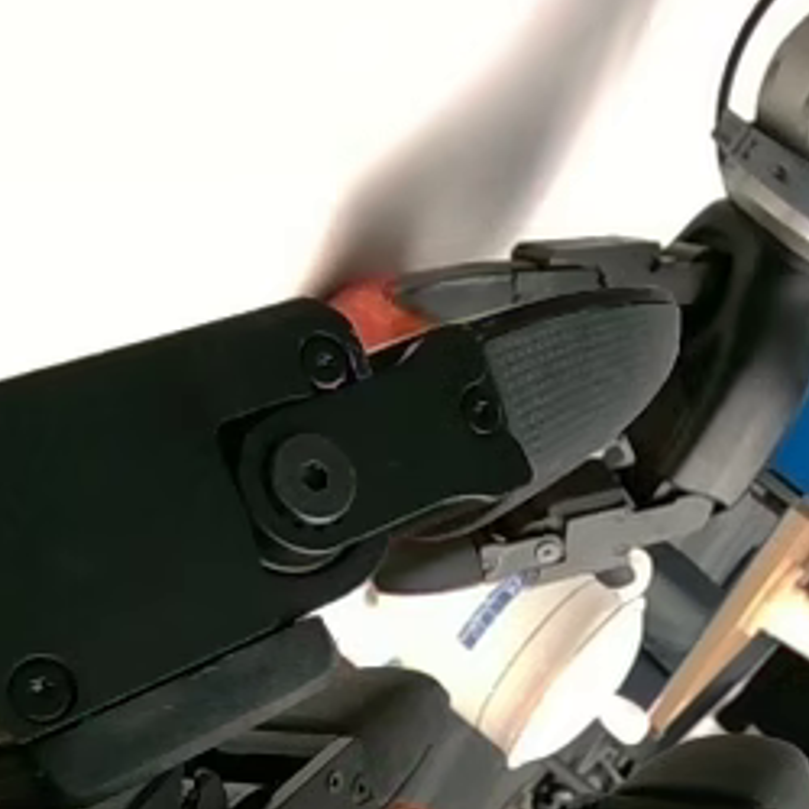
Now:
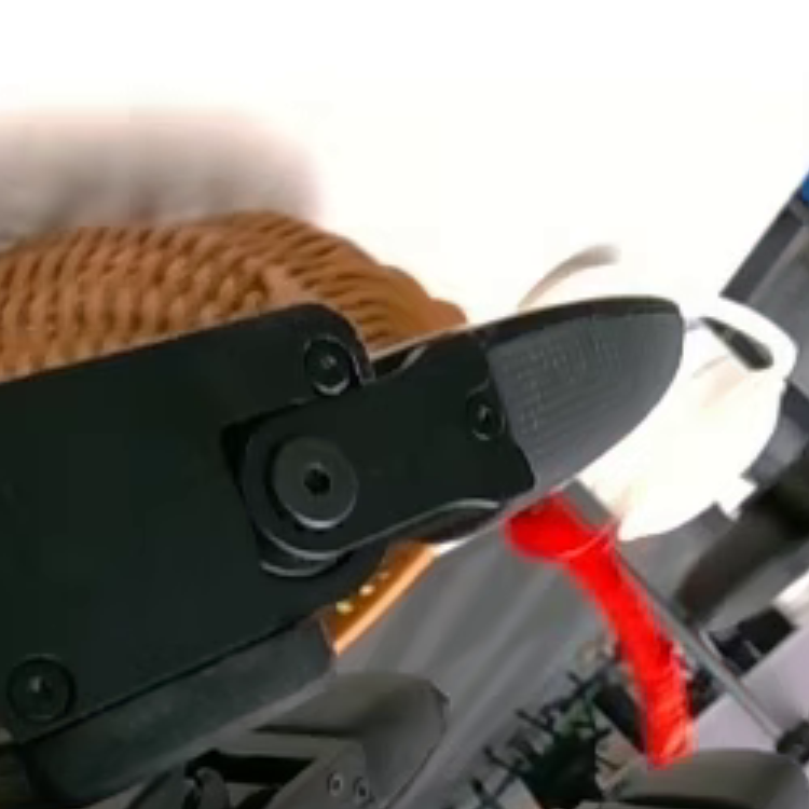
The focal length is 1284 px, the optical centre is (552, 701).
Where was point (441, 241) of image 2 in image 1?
hidden
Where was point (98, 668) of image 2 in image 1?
on the gripper
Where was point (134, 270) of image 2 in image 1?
out of view
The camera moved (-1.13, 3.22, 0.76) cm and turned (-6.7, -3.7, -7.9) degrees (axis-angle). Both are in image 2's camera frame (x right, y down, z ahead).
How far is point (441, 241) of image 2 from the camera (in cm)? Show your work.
Match in image 1: hidden, so can't triangulate
Depth ≈ 43.3 cm
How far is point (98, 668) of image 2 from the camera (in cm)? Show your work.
Match in image 1: it moves with the camera, so can't triangulate
Depth ≈ 7.6 cm
